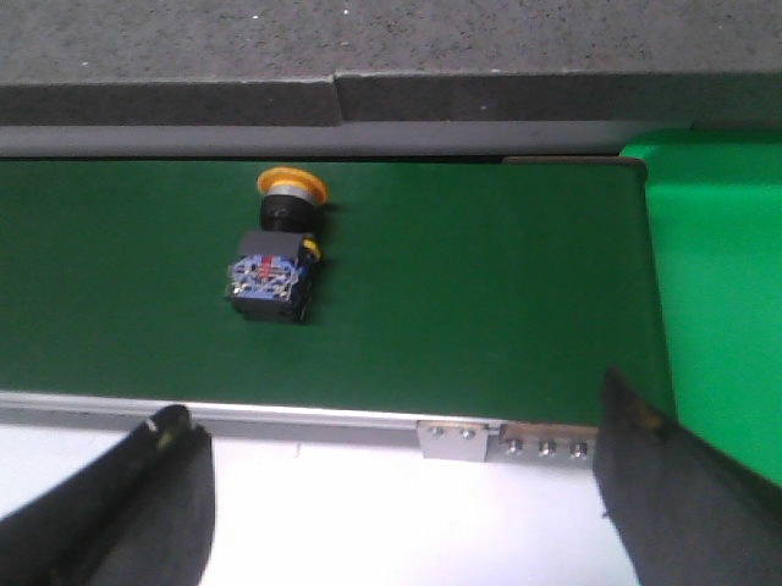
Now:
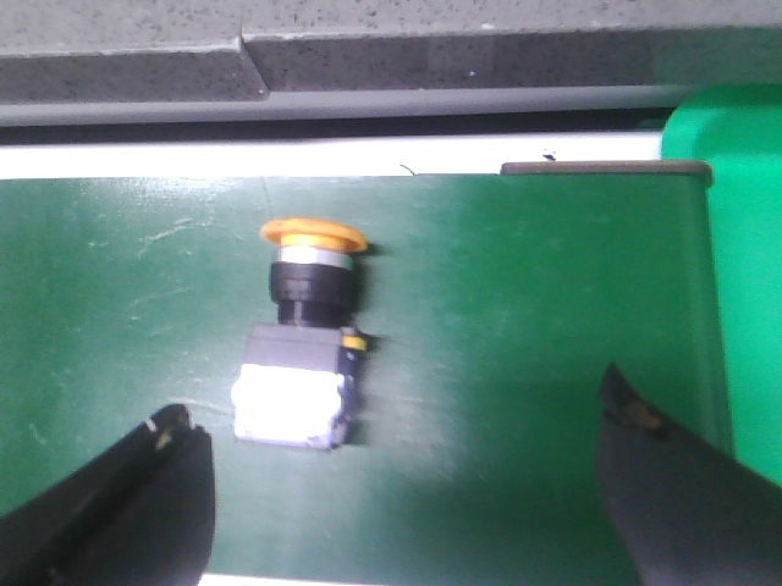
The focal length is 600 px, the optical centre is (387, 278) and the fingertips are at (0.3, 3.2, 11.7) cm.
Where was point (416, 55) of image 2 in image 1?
[447, 91]
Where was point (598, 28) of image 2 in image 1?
[566, 73]
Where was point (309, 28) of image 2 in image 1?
[379, 70]
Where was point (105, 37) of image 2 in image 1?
[244, 72]
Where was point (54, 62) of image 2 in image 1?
[205, 89]
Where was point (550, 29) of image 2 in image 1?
[536, 73]
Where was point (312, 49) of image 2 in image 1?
[379, 85]
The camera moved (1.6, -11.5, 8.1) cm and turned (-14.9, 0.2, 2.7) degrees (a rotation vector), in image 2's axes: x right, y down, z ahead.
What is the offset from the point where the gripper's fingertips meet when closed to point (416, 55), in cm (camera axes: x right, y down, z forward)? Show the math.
Match in image 1: (447, 91)
Lens distortion: small
Without the rotation = (447, 91) rotated by (14.9, -0.2, -2.7) degrees = (438, -103)
Disparity in y = -103 - 55 = -158 px
Pixels from centre = -103 - 278 = -381 px
Depth = (focal length × move down - pixels from centre × move ahead) / disparity = (600 × (-11.5) - (-381) × 8.1) / (-158) = (-6900 - (-3086.1)) / (-158) = -3813.9 / (-158) = 24.1 cm
Right of the camera = (x - centre x) × depth / focal length = (416 - 387) × 24.1 / 600 = 1.2 cm
Down from the camera = (y - centre y) × depth / focal length = (55 - 278) × 24.1 / 600 = -9.0 cm
Offset = (right, down, depth) - fingertips = (1.2, -9.0, 24.1) - (0.3, 3.2, 11.7) = (0.9, -12.2, 12.4) cm
Would the fingertips close on that exact spot? no
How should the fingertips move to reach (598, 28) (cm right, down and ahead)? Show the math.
Match in image 1: (566, 73)
Lens distortion: small
Without the rotation = (566, 73) rotated by (14.9, -0.2, -2.7) degrees = (573, -133)
Disparity in y = -133 - 28 = -161 px
Pixels from centre = -133 - 278 = -411 px
Depth = (focal length × move down - pixels from centre × move ahead) / disparity = (600 × (-11.5) - (-411) × 8.1) / (-161) = (-6900 - (-3329.1)) / (-161) = -3570.9 / (-161) = 22.2 cm
Right of the camera = (x - centre x) × depth / focal length = (598 - 387) × 22.2 / 600 = 7.8 cm
Down from the camera = (y - centre y) × depth / focal length = (28 - 278) × 22.2 / 600 = -9.2 cm
Offset = (right, down, depth) - fingertips = (7.8, -9.2, 22.2) - (0.3, 3.2, 11.7) = (7.5, -12.4, 10.5) cm
Would the fingertips close on that exact spot? no
